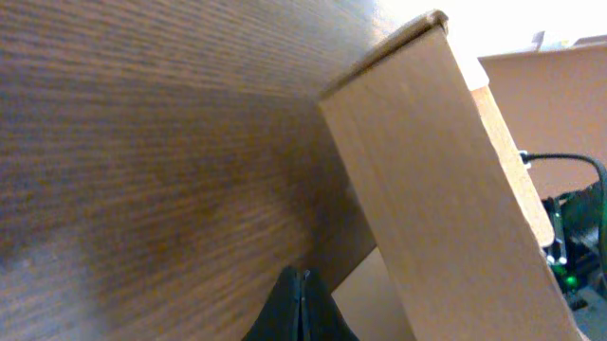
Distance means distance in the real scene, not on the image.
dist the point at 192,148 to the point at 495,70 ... 0.924 m.
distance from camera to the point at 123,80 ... 0.092 m.
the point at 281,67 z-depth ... 0.152 m.
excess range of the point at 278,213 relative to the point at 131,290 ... 0.060 m.
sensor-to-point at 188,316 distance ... 0.116 m.
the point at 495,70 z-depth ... 0.810 m.
